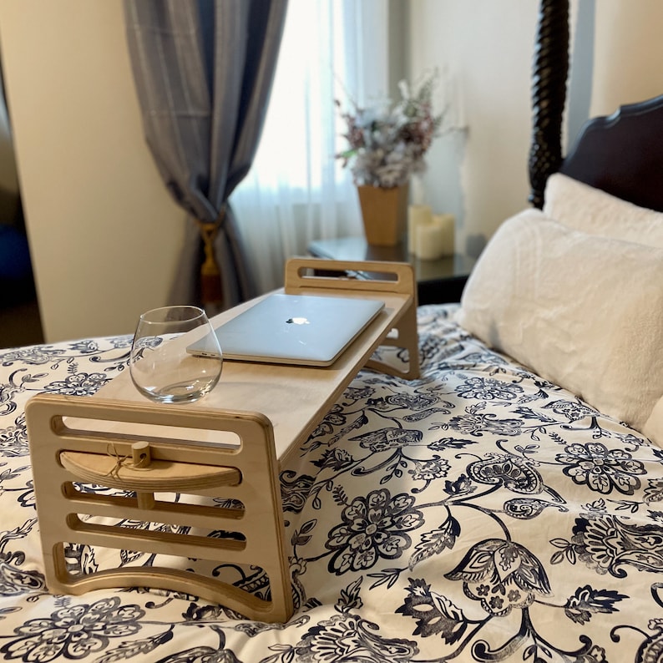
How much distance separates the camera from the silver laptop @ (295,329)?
Approximately 148.1 centimetres.
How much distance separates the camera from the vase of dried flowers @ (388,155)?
Approximately 227.5 centimetres.
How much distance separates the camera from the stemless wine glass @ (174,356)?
Approximately 131.4 centimetres.
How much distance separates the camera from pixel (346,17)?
Approximately 242.4 centimetres.
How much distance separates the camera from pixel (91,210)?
Approximately 236.5 centimetres.
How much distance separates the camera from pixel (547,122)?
Approximately 193.2 centimetres.
